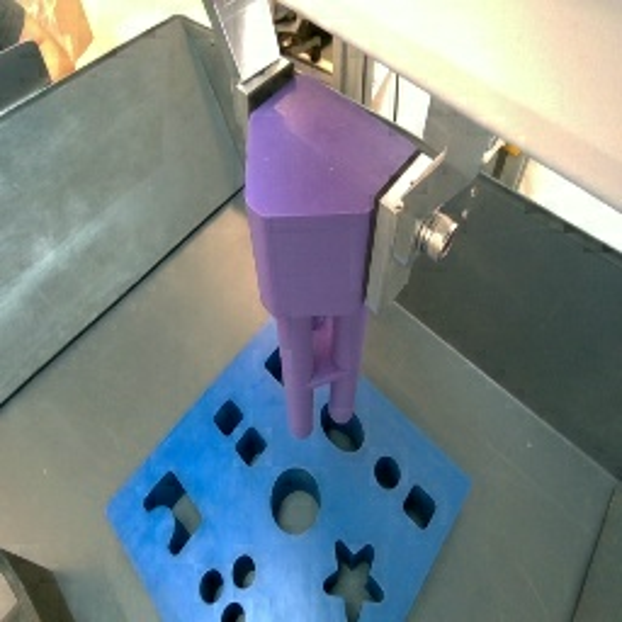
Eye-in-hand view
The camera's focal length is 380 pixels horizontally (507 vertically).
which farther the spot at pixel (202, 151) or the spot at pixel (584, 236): The spot at pixel (202, 151)
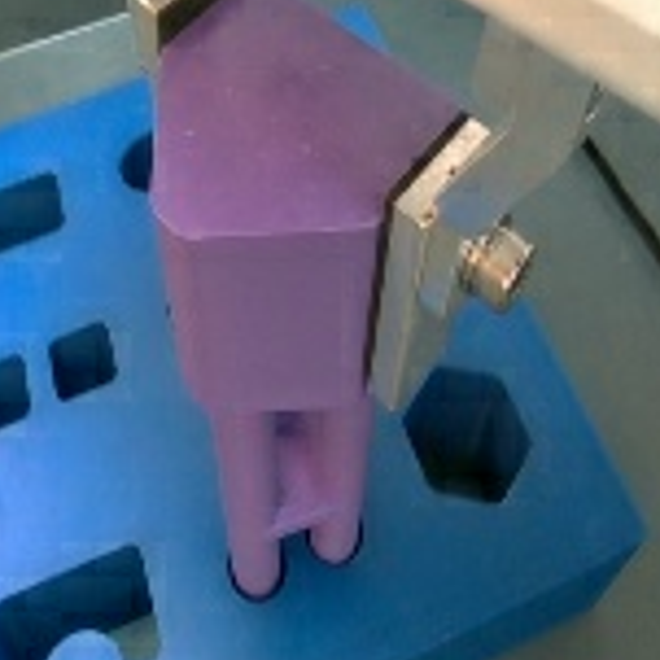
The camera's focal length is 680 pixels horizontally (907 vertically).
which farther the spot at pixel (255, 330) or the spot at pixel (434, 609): The spot at pixel (434, 609)
